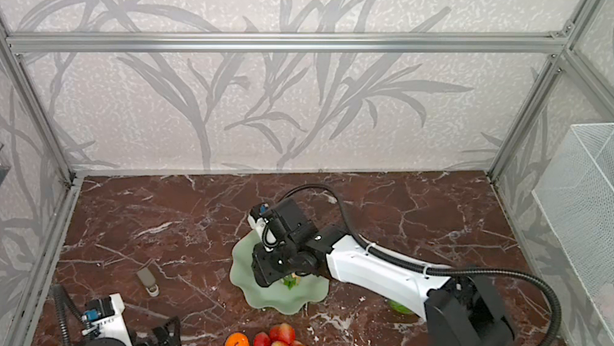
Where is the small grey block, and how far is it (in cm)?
(148, 280), 98.6 cm
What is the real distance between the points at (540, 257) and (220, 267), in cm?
78.1
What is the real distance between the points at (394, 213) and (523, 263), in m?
0.316
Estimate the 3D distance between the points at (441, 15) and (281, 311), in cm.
70.4
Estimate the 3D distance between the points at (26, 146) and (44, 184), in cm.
13.1
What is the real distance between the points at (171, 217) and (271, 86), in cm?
40.9
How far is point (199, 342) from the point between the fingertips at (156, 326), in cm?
19.1
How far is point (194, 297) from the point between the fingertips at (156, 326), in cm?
23.6
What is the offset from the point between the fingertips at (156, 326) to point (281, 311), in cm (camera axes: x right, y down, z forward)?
22.0, 0.5, 14.2
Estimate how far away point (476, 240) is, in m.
1.099
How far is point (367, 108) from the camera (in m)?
1.132
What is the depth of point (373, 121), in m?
1.161
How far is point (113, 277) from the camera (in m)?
1.032
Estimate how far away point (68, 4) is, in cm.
91.8
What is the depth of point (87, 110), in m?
1.119
